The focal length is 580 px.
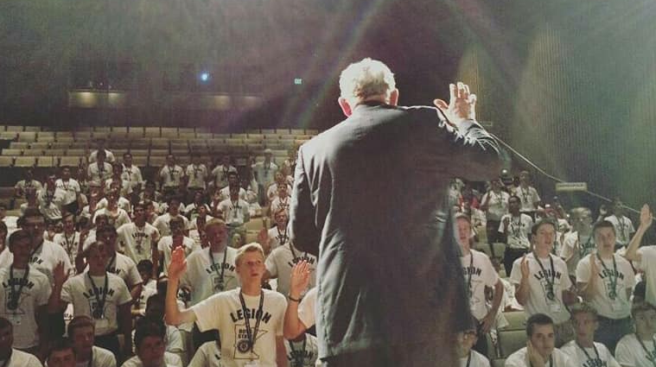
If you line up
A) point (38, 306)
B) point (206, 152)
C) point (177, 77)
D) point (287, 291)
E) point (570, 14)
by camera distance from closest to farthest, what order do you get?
point (38, 306)
point (287, 291)
point (570, 14)
point (206, 152)
point (177, 77)

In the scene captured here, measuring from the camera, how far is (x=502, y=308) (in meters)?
4.27

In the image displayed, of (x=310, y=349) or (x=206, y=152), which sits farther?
(x=206, y=152)

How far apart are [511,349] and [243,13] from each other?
7.93m

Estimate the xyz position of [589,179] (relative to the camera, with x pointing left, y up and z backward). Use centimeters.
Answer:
(-240, 4, -533)

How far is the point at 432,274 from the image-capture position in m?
1.33

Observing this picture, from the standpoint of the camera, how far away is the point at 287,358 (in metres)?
3.28

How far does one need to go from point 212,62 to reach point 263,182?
4593 mm

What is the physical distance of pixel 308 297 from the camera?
1.93 meters

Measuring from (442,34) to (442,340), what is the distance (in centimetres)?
621

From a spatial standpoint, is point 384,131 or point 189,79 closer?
point 384,131

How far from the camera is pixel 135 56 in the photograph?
1128cm

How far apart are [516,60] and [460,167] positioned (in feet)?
16.7

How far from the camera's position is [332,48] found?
1050 centimetres

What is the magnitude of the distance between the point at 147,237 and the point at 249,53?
7.13 m

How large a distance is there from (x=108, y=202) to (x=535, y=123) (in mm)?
4496

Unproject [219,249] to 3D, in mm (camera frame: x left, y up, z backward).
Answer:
(787, -473, -4201)

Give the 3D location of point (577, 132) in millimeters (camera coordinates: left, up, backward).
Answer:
(-2306, 472, -5355)

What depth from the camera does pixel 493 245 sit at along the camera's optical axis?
19.3ft

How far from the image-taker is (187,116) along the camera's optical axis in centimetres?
1246

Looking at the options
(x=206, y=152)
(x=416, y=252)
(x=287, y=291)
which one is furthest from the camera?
(x=206, y=152)

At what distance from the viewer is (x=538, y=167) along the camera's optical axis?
17.8 ft
